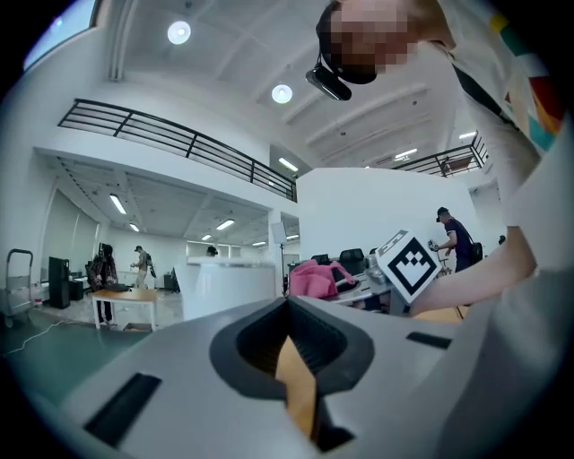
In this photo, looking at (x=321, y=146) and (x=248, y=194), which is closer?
(x=248, y=194)

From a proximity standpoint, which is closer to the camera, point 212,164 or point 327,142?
point 212,164

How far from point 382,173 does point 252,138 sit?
13.009ft

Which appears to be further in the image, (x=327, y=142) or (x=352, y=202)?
(x=327, y=142)

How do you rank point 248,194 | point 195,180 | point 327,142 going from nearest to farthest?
1. point 195,180
2. point 248,194
3. point 327,142

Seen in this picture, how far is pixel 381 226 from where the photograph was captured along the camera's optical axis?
2.72 meters

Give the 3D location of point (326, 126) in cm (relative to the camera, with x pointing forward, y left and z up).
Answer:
(467.3, -165.9, 422.8)

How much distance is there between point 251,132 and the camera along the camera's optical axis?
379.7cm

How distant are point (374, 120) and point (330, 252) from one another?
572.5 centimetres

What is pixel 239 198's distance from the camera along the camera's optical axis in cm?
305.1

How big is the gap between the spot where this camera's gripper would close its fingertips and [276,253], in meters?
3.31

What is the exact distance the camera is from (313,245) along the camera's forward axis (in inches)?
145.55

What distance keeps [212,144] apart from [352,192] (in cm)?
375.3

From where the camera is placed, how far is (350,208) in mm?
3246

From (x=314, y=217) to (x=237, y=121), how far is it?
12.674ft

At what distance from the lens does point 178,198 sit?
282.9 cm

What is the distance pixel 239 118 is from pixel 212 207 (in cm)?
297.0

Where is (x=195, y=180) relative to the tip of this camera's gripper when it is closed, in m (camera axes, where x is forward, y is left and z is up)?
(2.205, 1.807, 1.023)

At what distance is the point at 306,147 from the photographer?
217.23 inches

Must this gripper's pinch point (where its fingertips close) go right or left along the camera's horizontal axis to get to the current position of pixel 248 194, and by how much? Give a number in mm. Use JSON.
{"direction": "left", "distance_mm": 928}

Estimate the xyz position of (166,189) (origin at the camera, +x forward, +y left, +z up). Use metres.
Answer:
(2.442, 2.760, 0.914)

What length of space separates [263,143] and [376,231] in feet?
14.22

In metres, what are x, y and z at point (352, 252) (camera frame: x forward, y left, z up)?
(2.130, -1.117, -0.390)

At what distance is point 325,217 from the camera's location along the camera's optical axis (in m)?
3.63

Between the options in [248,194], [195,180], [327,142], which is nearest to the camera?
[195,180]

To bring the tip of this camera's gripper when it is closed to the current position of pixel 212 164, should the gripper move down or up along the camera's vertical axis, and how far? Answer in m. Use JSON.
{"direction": "up", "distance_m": 1.591}

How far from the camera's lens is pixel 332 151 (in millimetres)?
5868
